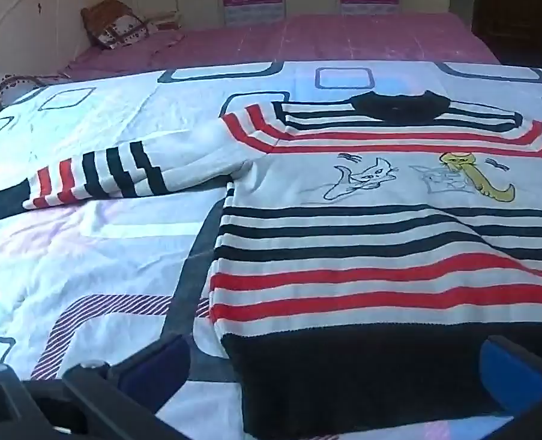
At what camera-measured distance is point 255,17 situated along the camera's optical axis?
8.731 ft

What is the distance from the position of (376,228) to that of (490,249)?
11.6 centimetres

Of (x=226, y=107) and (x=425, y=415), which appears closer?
(x=425, y=415)

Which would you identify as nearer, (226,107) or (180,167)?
(180,167)

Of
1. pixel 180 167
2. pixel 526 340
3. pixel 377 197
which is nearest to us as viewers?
pixel 526 340

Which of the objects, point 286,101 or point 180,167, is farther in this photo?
point 286,101

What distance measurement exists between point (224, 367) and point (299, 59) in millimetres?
1425

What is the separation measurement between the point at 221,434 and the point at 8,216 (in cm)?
41.3

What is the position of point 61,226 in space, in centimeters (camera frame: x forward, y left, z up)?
(48.2, 24.7, -0.6)

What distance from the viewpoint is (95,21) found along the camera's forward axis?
1914 millimetres

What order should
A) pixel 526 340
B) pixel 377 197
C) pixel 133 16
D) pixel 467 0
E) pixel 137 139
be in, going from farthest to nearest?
pixel 467 0
pixel 133 16
pixel 137 139
pixel 377 197
pixel 526 340

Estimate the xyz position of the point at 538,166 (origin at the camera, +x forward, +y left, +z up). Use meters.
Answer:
(0.499, -0.343, 0.073)

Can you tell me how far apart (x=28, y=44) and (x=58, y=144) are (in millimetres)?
1174

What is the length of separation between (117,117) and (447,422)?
26.45 inches

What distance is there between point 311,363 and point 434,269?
144 mm

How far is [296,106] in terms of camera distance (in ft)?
2.199

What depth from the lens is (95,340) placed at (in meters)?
0.347

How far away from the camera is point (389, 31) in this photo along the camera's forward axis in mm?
1821

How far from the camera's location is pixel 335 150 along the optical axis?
563 millimetres

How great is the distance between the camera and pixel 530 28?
9.583ft

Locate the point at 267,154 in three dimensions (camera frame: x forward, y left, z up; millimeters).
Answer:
(556, 5, 81)

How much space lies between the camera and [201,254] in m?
0.428

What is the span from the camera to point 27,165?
60.8cm
